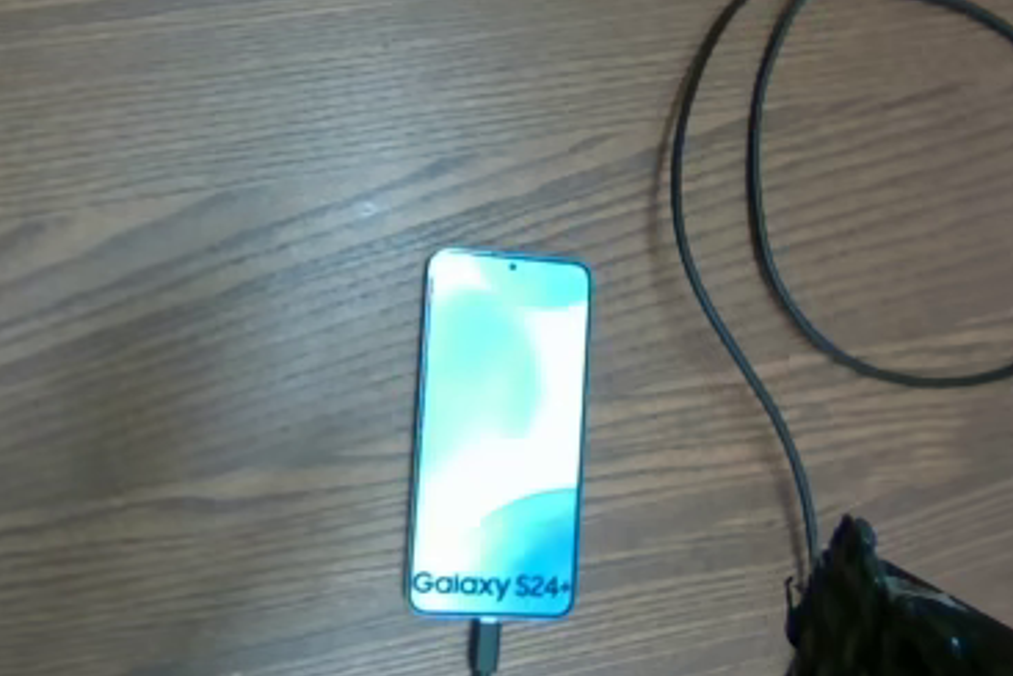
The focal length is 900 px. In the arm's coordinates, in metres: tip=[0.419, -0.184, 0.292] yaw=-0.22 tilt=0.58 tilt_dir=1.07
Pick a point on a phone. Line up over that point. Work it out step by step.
Phone: pixel (506, 302)
Spot straight below the gripper: (267, 420)
Offset right in the image ≈ 0.103 m
Offset up in the image ≈ 0.053 m
Image right, in the arm's axes = (cos(yaw), sin(yaw)) = (cos(-0.22), sin(-0.22)) = (0.976, -0.218)
Image up, in the arm's axes = (-sin(yaw), cos(yaw)) = (0.218, 0.976)
Move = offset right × image right + offset up × image up = 0.103 × (0.976, -0.218) + 0.053 × (0.218, 0.976) = (0.112, 0.029) m
Target = tip + move = (0.419, -0.184) + (0.112, 0.029) = (0.531, -0.155) m
Distance to move = √(0.112² + 0.029²) = 0.116 m
Lined up already (within 0.02 m)? 0.116 ≥ 0.02, so no
